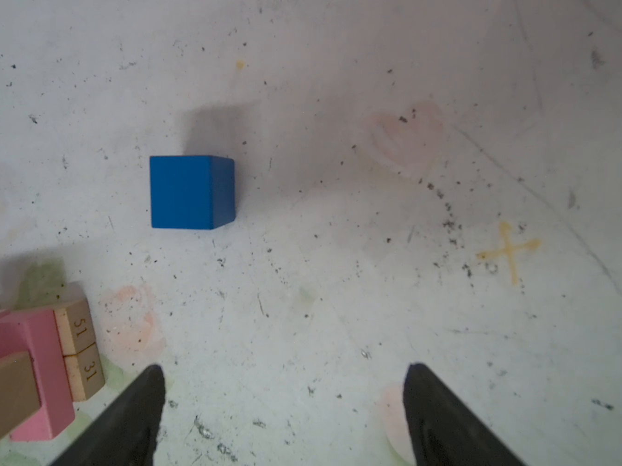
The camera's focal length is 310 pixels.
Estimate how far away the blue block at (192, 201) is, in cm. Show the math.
True size ~ 3.0 cm
Endpoints: (192, 156), (193, 229)
Apparent size = sqrt((193 - 192)**2 + (229 - 156)**2) = 73 px
Distance = focal length * true size / apparent size = 310 * 3.0 / 73 = 12.7 cm
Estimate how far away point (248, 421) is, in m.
0.169
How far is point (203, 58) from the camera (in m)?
0.158
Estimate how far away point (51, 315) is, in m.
0.167
